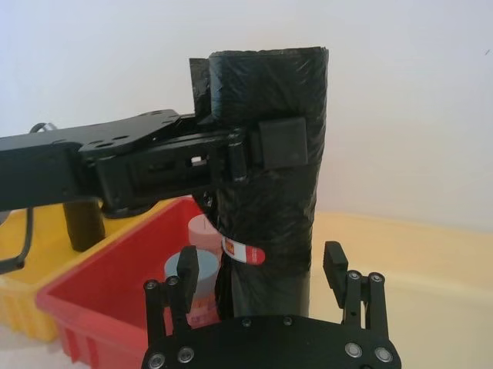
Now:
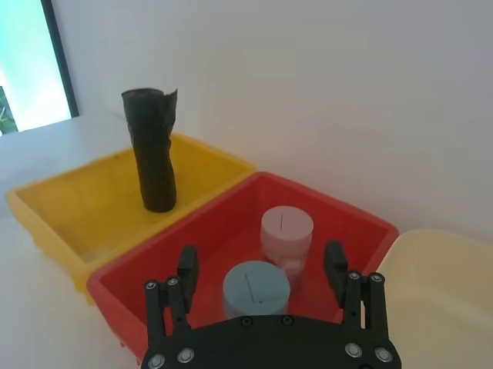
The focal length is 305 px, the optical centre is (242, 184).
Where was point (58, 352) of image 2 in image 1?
out of view
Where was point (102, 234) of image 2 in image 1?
[29, 277]
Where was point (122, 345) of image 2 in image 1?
[73, 360]
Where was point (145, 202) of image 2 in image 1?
[74, 240]
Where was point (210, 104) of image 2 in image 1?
hidden
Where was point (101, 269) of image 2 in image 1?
[48, 285]
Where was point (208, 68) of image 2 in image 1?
[123, 117]
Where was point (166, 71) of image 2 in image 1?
[80, 123]
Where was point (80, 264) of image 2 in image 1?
[24, 286]
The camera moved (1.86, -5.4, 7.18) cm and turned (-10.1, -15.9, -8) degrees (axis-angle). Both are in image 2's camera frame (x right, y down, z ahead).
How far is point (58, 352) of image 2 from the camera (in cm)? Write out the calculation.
In image 1: out of view, so can't triangulate
Depth by eye ≈ 27.8 cm
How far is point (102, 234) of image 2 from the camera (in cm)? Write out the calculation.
In image 1: (29, 277)
Lens distortion: small
With the camera's turn undone = (29, 277) rotated by (10.1, 15.9, 8) degrees = (135, 192)
Disparity in y = 192 − 234 = -42 px
Pixels from centre = 192 − 184 = 8 px
Depth = (focal length × move down − pixels from centre × move ahead) ÷ disparity = (305 × (-5.4) − 8 × 7.18) ÷ (-42) = (-1647 − 57.44) ÷ (-42) = -1704.44 ÷ (-42) = 40.6 cm
